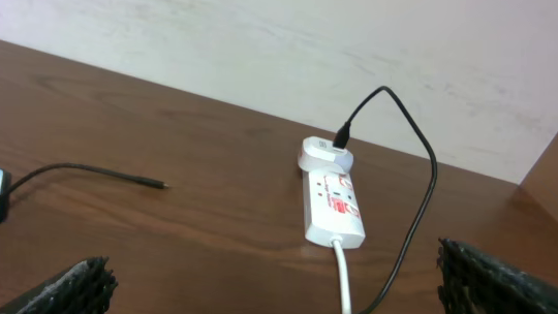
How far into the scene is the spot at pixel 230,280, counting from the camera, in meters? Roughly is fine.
Depth: 0.29 m.
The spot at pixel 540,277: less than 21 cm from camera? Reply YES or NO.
NO
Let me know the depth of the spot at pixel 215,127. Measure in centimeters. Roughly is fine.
The spot at pixel 215,127 sits about 51 cm away.
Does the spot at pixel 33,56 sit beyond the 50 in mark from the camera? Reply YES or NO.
NO
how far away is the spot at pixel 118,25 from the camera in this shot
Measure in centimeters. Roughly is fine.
The camera is 54 cm from the spot at pixel 118,25.
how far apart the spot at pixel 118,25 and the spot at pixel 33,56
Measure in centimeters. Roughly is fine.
About 15 cm apart.
